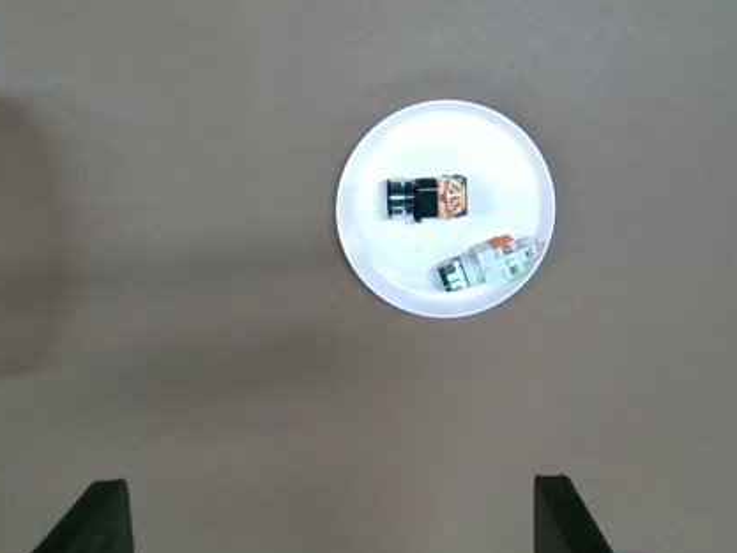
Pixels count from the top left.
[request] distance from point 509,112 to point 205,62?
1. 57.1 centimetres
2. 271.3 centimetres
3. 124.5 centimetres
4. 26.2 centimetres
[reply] 4
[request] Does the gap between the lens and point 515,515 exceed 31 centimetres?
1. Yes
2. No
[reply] 1
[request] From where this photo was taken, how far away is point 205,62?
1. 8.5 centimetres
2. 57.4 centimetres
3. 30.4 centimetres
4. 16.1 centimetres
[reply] 2
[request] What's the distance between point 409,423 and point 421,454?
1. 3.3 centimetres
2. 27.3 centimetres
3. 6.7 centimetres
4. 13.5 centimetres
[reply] 1
